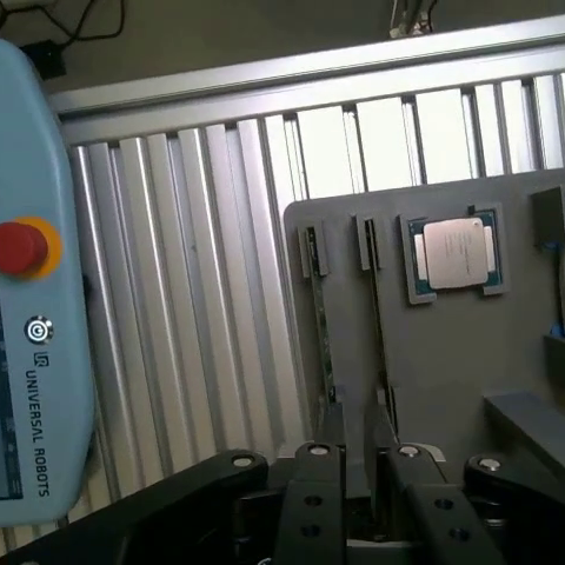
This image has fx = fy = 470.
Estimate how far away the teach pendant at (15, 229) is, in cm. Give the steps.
Physical size ≈ 29.1 cm
Endpoints: (15, 47), (15, 524)
Size in pixels = 524 - 47 = 477 px
Distance from the camera = focal length * physical size / size in pixels = 470 * 29.1 / 477 = 28.7 cm
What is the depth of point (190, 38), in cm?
115.3
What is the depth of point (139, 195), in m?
0.32
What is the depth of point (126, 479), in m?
0.32
